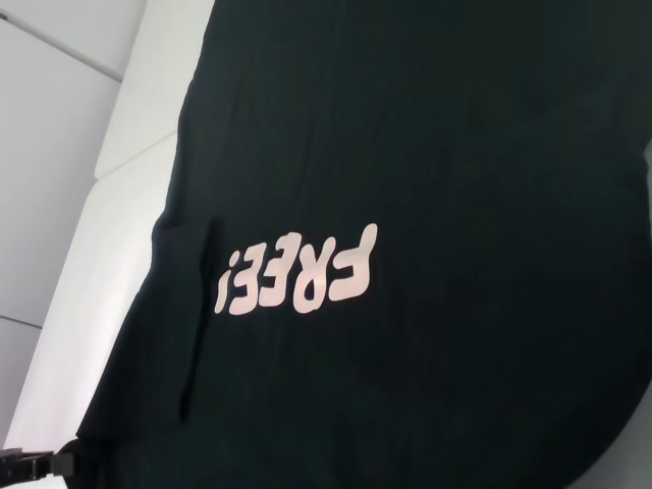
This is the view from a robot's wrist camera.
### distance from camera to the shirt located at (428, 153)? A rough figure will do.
about 35 cm

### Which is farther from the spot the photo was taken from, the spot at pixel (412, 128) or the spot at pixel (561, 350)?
the spot at pixel (412, 128)

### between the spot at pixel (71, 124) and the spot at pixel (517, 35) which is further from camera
the spot at pixel (71, 124)

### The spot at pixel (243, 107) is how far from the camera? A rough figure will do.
about 56 cm

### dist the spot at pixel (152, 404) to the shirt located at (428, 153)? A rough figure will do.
about 29 cm

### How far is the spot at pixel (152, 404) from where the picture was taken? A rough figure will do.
about 48 cm

